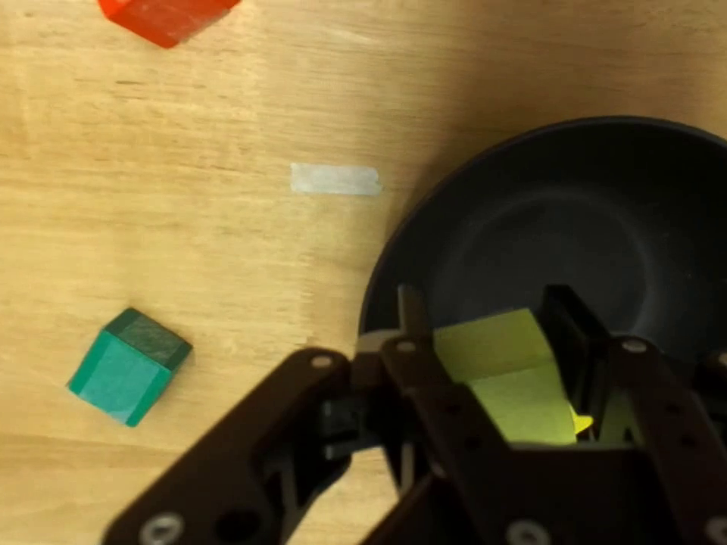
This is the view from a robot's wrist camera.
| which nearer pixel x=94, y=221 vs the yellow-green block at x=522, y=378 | yellow-green block at x=522, y=378 |
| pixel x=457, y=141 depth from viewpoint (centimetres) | 24.6 |
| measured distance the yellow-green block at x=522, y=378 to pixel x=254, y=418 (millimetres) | 65 |
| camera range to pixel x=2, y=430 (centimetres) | 32.0 |
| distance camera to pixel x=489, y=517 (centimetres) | 6.9 |
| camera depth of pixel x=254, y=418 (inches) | 4.0 |
